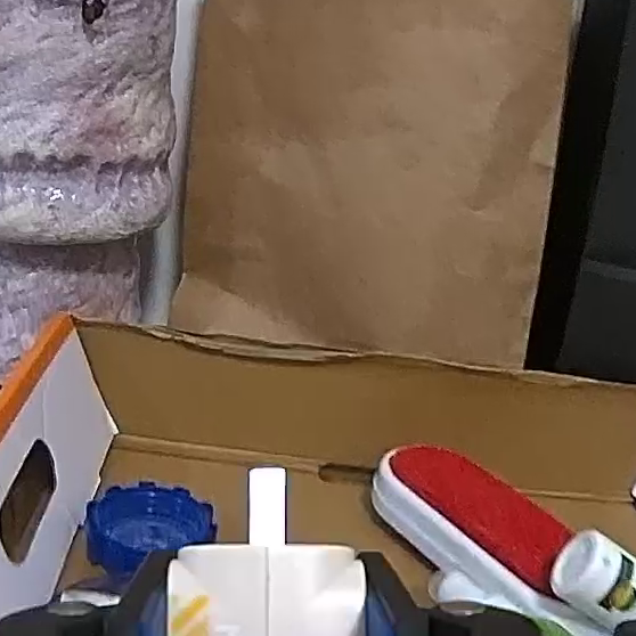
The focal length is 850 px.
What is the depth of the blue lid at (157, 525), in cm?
34.7
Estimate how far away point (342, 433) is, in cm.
42.0
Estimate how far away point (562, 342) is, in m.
0.416
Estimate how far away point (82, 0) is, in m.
0.373
